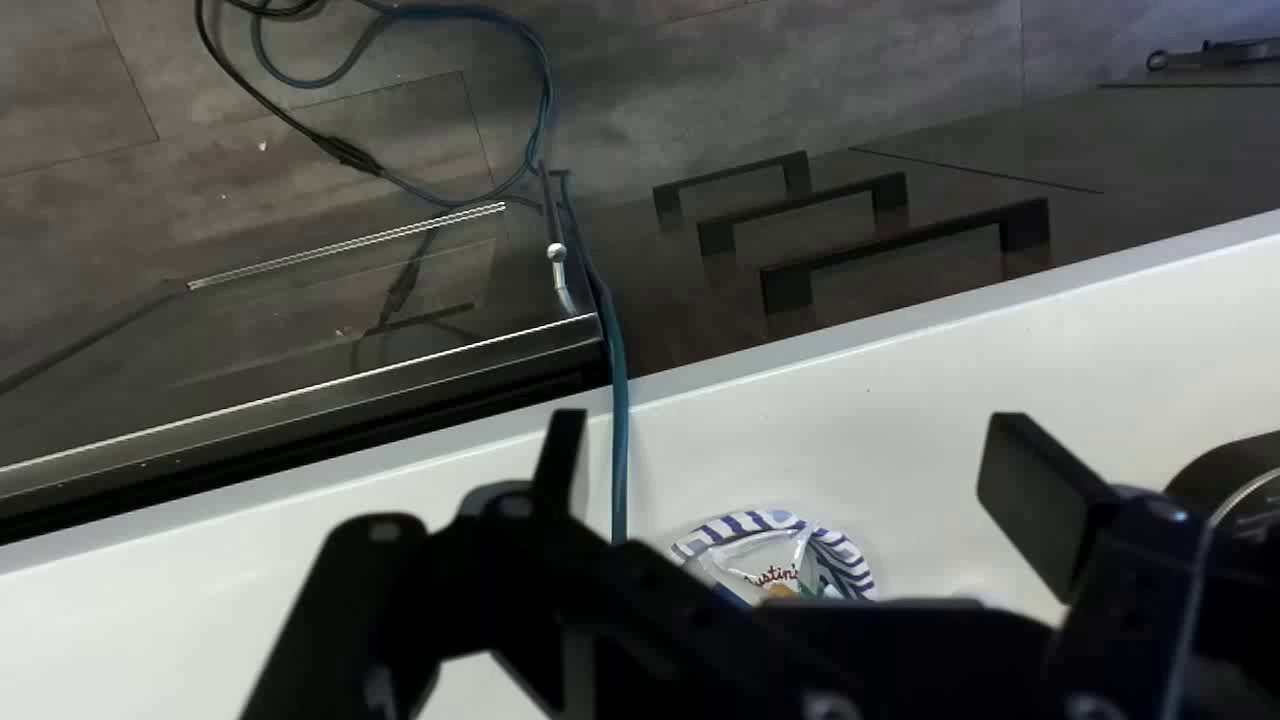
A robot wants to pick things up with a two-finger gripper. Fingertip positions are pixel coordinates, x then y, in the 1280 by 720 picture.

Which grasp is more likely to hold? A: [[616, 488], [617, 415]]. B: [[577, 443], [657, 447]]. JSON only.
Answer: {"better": "B", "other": "too_narrow"}

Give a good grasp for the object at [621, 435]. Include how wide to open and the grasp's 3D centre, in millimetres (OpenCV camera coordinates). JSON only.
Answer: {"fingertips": [[591, 451], [641, 452]], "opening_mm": 28, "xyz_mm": [-16, 50, 414]}

